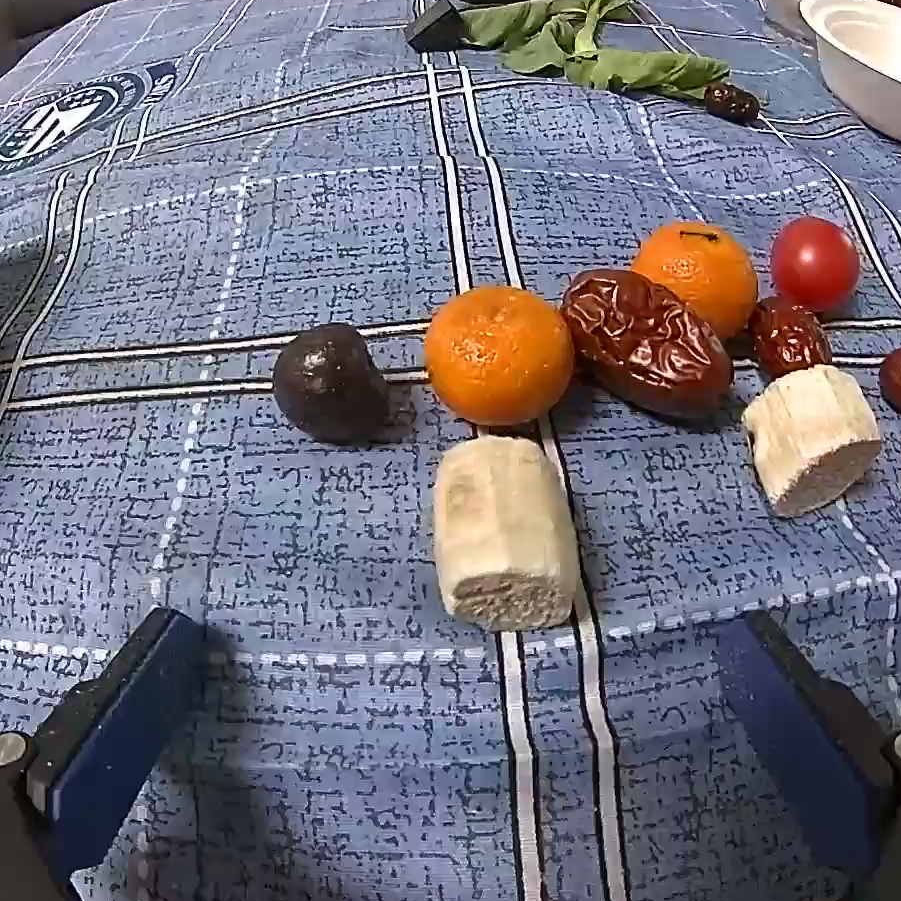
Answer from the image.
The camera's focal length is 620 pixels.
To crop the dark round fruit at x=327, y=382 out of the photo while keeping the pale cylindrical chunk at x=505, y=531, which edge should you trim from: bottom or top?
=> top
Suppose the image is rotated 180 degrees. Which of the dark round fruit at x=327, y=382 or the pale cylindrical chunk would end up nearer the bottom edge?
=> the dark round fruit
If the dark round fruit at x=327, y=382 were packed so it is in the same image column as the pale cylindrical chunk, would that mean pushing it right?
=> yes
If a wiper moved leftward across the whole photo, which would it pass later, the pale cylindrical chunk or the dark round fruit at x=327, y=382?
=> the dark round fruit
